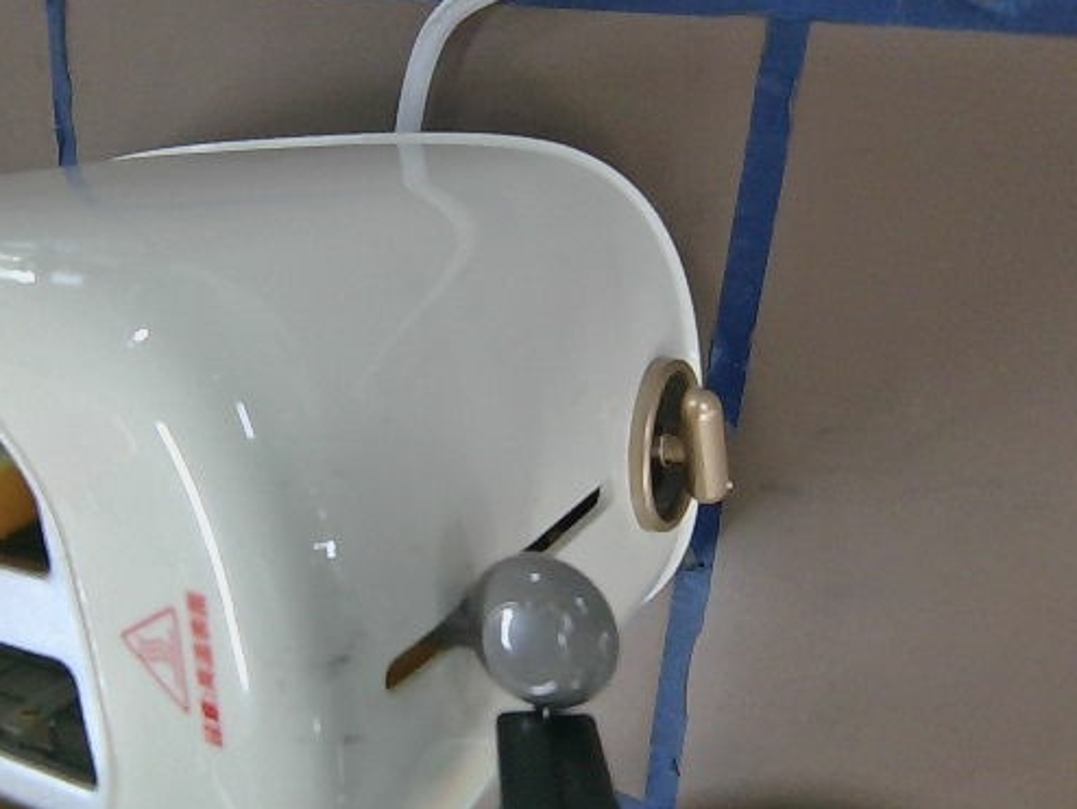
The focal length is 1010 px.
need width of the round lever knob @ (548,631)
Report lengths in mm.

25 millimeters

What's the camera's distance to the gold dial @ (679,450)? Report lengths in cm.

22.7 centimeters

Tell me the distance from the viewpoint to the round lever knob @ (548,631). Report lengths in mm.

153 millimeters

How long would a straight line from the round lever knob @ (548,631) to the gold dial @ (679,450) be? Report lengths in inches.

3.4 inches

